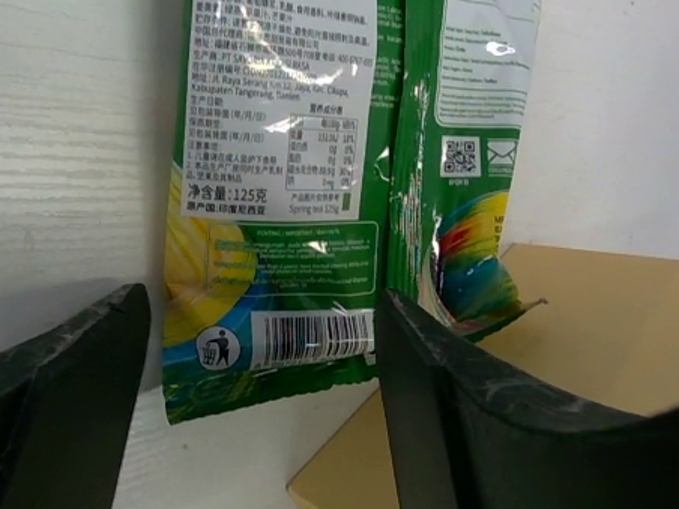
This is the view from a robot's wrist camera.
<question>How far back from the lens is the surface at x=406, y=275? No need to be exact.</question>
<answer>Around 17 cm</answer>
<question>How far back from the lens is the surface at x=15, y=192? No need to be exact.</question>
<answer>Around 13 cm</answer>
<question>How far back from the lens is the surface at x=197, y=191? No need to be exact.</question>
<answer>Around 14 cm</answer>
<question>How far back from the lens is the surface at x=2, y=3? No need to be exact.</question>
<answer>Around 12 cm</answer>
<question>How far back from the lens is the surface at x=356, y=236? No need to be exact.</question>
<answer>Around 16 cm</answer>
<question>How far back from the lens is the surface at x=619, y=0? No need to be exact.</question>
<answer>Around 32 cm</answer>
